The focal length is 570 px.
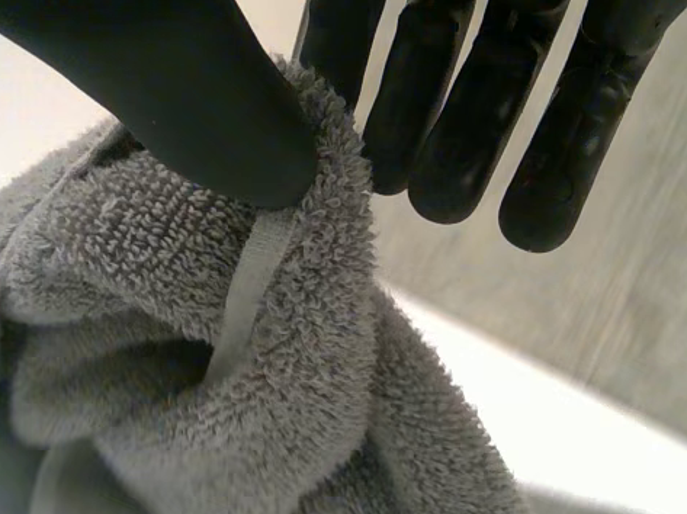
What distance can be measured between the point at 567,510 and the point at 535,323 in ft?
0.943

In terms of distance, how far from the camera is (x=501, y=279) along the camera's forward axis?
689mm

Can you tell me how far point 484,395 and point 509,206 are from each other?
18.48 inches

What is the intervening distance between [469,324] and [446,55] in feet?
2.024

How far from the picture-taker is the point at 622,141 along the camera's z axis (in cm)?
59.5

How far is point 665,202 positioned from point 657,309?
0.111m

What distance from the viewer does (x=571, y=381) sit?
2.101 feet

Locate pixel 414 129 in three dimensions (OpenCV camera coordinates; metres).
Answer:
(0.017, -0.030, 0.133)

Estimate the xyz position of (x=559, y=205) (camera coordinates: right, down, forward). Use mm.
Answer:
(42, -10, 110)

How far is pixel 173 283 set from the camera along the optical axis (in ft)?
0.291

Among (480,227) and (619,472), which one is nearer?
(619,472)

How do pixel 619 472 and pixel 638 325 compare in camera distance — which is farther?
pixel 638 325

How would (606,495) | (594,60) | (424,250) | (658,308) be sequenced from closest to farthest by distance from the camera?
1. (594,60)
2. (606,495)
3. (658,308)
4. (424,250)

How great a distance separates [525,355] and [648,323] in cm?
14.3

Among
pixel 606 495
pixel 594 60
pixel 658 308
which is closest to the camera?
pixel 594 60

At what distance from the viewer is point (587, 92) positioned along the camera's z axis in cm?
10.8

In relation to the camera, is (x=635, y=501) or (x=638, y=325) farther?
(x=638, y=325)

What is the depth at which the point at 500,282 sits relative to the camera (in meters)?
0.691

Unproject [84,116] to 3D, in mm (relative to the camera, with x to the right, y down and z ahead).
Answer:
(-319, -174, 709)

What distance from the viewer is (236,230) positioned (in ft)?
0.294

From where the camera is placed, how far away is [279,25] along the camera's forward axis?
84.5 centimetres

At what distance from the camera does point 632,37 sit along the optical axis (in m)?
0.102

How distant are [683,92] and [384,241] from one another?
1.320 ft
